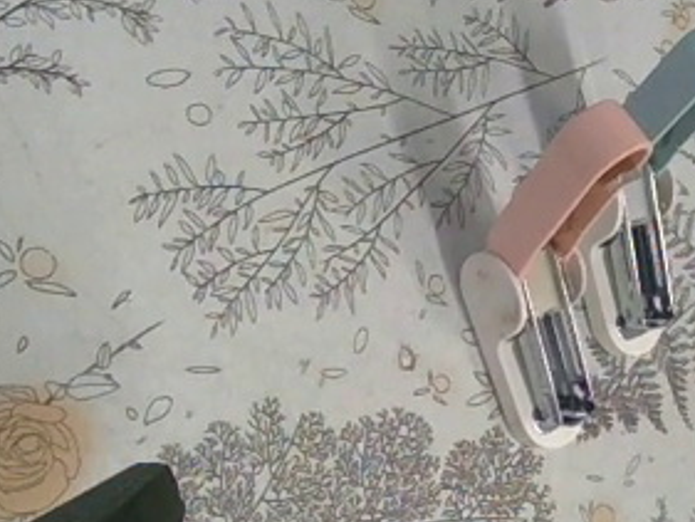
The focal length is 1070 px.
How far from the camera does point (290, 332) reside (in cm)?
28.3

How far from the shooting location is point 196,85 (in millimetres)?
277

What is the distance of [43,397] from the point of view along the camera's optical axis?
25.1 centimetres

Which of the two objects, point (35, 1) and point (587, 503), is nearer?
point (35, 1)

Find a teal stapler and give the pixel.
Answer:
(661, 157)

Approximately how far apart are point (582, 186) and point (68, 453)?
13.7 cm

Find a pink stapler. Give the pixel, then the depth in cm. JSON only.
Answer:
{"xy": [550, 243], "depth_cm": 29.6}

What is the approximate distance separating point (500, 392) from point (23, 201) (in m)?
0.142

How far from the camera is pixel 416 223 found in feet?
1.007

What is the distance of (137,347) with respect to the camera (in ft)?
0.862

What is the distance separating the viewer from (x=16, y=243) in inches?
9.91

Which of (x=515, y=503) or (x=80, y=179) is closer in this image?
(x=80, y=179)

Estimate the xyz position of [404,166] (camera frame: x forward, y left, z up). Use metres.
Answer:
(0.306, -0.017, 0.026)

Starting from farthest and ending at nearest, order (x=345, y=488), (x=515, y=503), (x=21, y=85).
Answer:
(x=515, y=503)
(x=345, y=488)
(x=21, y=85)

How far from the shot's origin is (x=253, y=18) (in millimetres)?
287

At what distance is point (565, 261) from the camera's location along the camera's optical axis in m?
0.310

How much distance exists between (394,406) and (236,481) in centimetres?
5.1

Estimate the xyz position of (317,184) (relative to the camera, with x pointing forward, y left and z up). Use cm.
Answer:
(29.2, 0.7, 2.0)

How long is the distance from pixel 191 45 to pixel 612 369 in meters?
0.166
